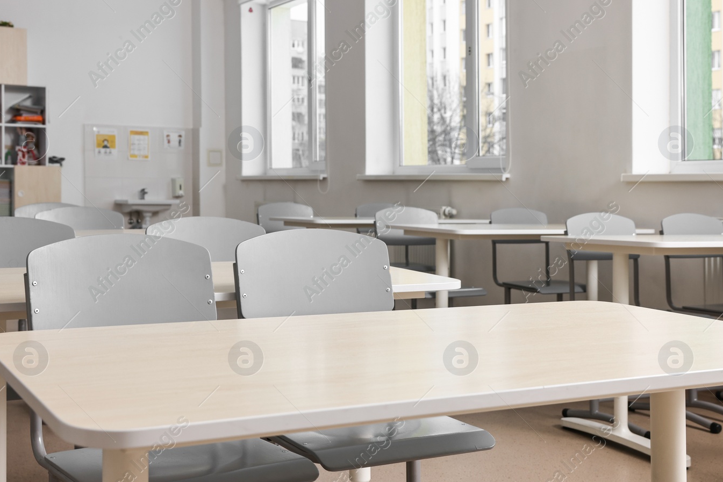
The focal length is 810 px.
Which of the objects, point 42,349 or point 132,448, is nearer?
point 132,448

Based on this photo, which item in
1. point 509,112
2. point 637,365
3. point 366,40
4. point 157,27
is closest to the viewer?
point 637,365

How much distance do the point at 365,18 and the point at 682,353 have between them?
580cm

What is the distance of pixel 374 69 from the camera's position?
661 cm

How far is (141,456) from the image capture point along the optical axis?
3.07ft

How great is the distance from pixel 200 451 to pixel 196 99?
7.40 meters

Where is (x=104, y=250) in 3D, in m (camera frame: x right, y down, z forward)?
(-0.52, 0.02, 1.62)

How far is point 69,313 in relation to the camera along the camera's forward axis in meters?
1.53

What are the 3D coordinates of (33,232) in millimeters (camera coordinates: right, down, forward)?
(-978, -24, 2397)

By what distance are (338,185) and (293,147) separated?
117 centimetres

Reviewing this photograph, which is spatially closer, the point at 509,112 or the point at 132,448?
the point at 132,448

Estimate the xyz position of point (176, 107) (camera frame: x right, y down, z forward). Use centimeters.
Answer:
(-193, -139, 838)

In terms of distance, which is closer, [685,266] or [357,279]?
[357,279]

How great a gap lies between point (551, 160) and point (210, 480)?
13.4ft

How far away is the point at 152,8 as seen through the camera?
822cm

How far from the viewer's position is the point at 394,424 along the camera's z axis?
5.37 ft

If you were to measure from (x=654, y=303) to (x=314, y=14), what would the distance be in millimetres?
4432

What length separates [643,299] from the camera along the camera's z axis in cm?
439

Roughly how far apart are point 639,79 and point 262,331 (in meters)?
3.77

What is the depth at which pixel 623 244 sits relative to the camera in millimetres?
2890

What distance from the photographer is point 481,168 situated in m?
5.72

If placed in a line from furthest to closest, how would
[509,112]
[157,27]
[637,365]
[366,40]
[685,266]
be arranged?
[157,27], [366,40], [509,112], [685,266], [637,365]

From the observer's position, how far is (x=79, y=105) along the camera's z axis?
782 cm
